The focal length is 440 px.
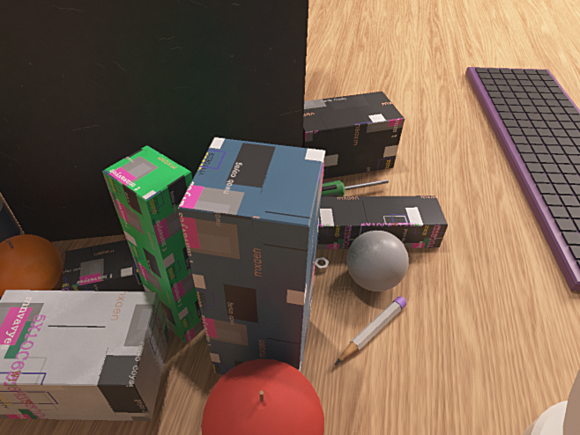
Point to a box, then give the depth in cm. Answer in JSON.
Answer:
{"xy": [353, 132], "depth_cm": 50.4}

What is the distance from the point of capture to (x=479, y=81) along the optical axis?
693 millimetres

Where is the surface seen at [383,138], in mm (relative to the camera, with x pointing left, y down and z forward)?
(-110, -93, 523)

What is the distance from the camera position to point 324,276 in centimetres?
44.0

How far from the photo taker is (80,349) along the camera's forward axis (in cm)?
31.4

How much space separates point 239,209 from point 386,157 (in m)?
0.351

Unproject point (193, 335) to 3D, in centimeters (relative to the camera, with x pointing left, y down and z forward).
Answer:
(8.4, 10.3, 38.7)

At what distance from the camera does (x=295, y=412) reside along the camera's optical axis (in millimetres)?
277

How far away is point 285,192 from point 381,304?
22.0cm

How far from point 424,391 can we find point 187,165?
287 millimetres

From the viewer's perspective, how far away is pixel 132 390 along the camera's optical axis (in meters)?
0.301

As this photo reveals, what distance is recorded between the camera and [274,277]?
26.0 centimetres

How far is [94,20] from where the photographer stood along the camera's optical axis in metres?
0.318

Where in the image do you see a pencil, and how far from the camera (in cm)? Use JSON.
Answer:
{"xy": [373, 328], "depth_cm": 39.0}

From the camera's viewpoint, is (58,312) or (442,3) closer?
(58,312)

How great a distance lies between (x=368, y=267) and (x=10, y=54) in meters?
0.331

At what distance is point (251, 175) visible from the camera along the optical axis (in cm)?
25.1
